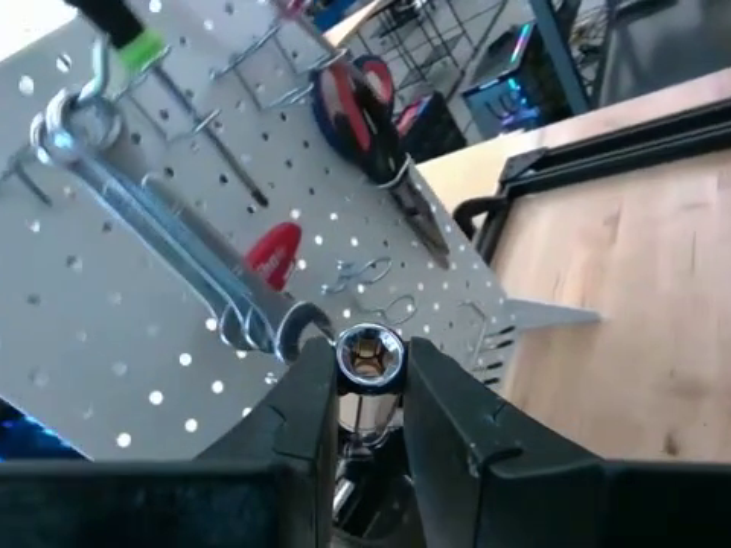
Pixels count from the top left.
- How far apart, point to point, are the silver wrench at x=168, y=229 and the spot at pixel x=341, y=355?
- 0.119 m
- How far apart, point to point, are the spot at pixel x=343, y=303 and the small chrome socket at x=370, y=361?
- 0.250 m
- How far apart, point to point, are the spot at pixel x=436, y=245 and the spot at pixel x=443, y=41?
- 4.253 m
- How far apart, point to point, are the spot at pixel x=274, y=206 and the spot at pixel x=178, y=52?
- 0.111 m
- From the camera, how far is the spot at pixel x=274, y=206?
- 0.323 m
- Tell me if the spot at pixel x=343, y=303 is farther away than the silver wrench at x=168, y=229.
- yep
